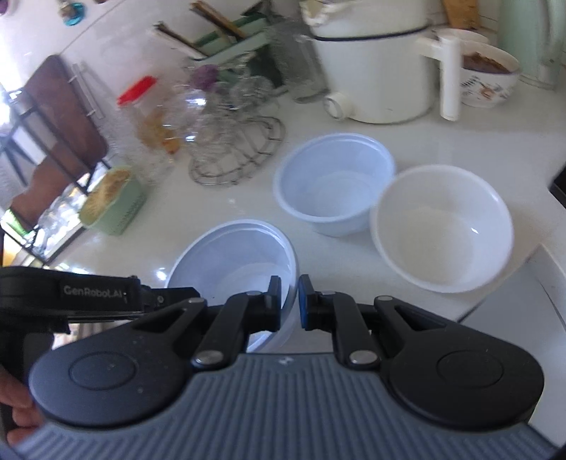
The scene depth at pixel 244,134 is forty-two centimetres.
Relative to the opaque white bowl at 442,226, the white electric pot at 375,63 is further back by four centimetres.
Along the optical axis, the green container at 115,204 is offset behind the smaller translucent bowl at 335,180 by six centimetres.
Weighing pixel 329,317 against the large translucent white bowl at 234,255 for camera distance, the nearer is pixel 329,317.
Pixel 444,279 lies at roughly eighteen centimetres from the camera.
Depth comparison of pixel 81,302 and pixel 180,24: the farther is pixel 180,24.
The direct distance between the smaller translucent bowl at 335,180 and the green container at 115,204 works out to thirty-four centimetres.
In camera coordinates, pixel 142,50 has a depth of forty-one centimetres.
